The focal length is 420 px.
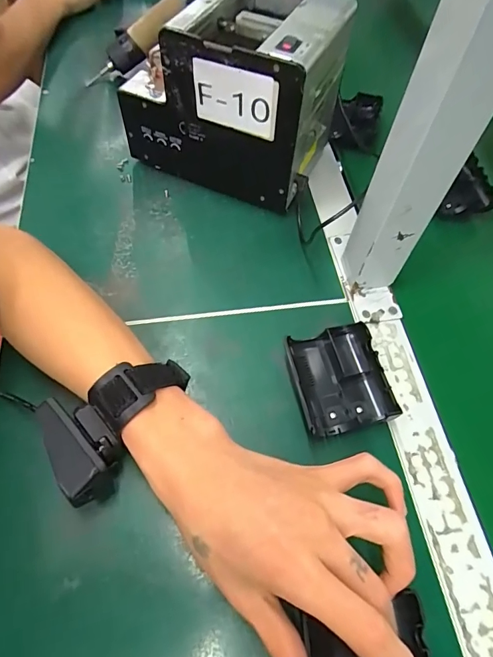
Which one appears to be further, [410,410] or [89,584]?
[410,410]

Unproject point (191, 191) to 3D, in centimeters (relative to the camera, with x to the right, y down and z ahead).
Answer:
(-5.8, -14.3, 43.7)

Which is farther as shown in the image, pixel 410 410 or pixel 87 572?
pixel 410 410

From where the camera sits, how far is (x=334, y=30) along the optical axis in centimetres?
33.5

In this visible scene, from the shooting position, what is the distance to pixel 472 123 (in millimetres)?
242

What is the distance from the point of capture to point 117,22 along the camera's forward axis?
590 millimetres

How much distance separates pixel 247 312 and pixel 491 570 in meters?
0.251

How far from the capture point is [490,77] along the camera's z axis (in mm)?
220

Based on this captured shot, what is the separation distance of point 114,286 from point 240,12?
0.266 meters

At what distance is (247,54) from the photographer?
0.311 meters

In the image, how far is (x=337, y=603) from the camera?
0.666 ft

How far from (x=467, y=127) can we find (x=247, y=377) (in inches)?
8.87

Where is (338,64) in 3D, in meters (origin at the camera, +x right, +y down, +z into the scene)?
(0.082, -0.236, 0.373)

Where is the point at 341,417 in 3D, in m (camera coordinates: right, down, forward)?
(0.070, 0.066, 0.317)

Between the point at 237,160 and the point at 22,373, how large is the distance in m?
0.261

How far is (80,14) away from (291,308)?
57.4cm

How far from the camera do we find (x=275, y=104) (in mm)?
331

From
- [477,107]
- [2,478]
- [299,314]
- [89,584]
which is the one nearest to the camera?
[477,107]

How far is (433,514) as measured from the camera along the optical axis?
29.9 cm

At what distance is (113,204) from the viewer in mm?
427

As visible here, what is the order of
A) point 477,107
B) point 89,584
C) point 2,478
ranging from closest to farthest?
point 477,107 < point 89,584 < point 2,478

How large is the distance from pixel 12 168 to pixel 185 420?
0.511 meters

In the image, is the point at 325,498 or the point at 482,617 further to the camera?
the point at 482,617
